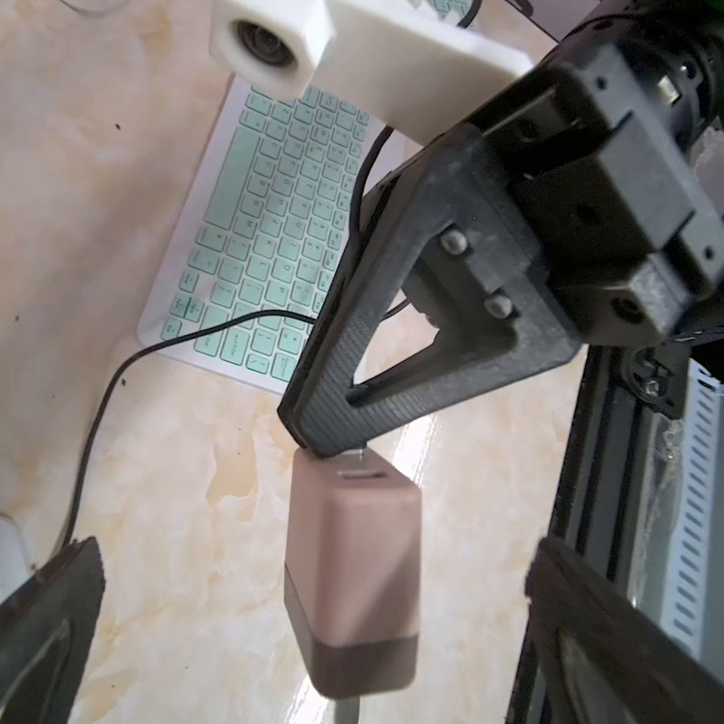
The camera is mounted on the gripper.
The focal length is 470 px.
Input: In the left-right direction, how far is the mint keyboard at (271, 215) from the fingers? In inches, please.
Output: Left by 1.1 in.
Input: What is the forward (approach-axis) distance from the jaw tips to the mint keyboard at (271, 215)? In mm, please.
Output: 270 mm.
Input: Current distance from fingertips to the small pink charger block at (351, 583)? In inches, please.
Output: 0.6 in.
